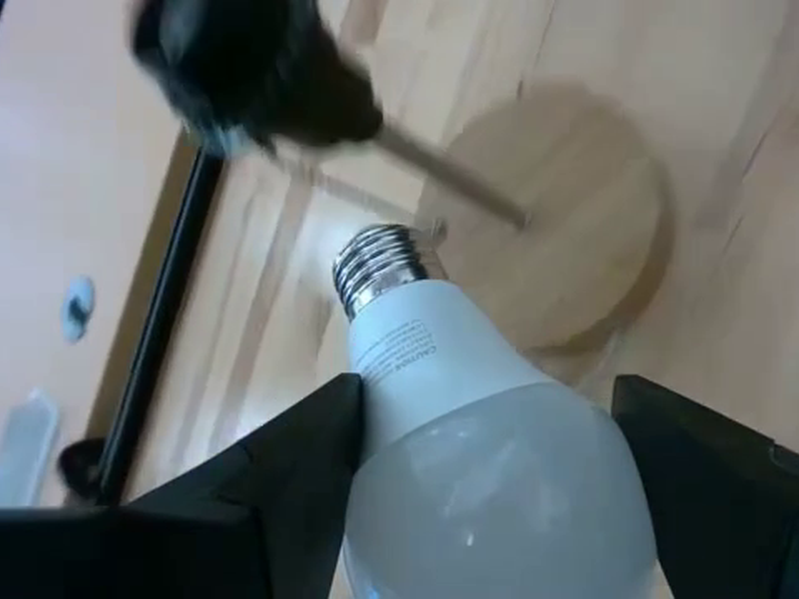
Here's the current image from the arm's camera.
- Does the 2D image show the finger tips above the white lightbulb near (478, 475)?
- yes
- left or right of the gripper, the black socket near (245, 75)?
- left
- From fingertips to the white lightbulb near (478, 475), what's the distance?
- 2.6 centimeters
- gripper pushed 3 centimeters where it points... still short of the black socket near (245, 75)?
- yes
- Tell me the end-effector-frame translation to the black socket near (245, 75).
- left by 5.7 centimeters, up by 6.3 centimeters, forward by 4.4 centimeters
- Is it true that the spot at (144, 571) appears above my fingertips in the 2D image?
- no
